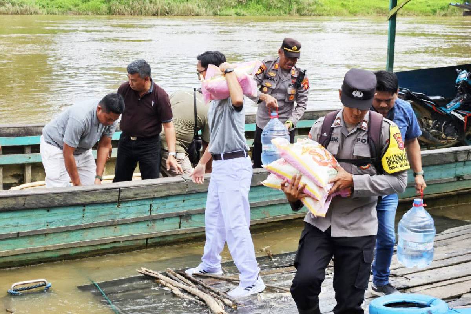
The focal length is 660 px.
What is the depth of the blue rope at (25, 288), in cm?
507.8
